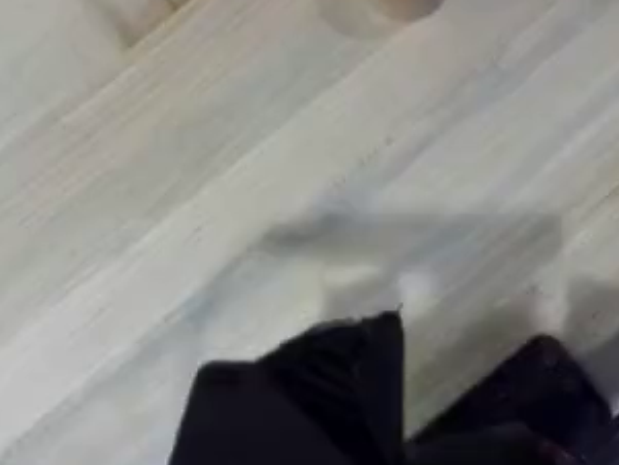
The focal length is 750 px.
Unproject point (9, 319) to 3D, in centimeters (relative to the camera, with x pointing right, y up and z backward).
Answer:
(-17.5, -5.3, -46.7)

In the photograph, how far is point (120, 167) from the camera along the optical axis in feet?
1.526

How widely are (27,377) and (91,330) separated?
0.153ft

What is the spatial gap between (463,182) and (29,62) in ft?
0.871

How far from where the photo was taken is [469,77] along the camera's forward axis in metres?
0.451

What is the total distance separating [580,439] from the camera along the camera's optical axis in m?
0.429

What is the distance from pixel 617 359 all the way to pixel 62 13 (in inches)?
15.43

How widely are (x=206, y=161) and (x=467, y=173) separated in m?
0.157

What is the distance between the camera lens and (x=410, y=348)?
17.64 inches

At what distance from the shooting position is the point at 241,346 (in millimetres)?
456

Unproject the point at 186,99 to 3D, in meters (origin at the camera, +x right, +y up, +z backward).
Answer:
(-0.071, 0.078, -0.464)

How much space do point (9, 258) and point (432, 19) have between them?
289mm

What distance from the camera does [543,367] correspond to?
43.0cm

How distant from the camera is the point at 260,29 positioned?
46.2 cm

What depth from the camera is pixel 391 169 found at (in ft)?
1.486

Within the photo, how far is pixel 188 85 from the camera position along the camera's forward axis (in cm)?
46.4

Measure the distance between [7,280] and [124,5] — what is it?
17.7 centimetres

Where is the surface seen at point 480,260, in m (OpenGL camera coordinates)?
(0.104, -0.017, -0.447)
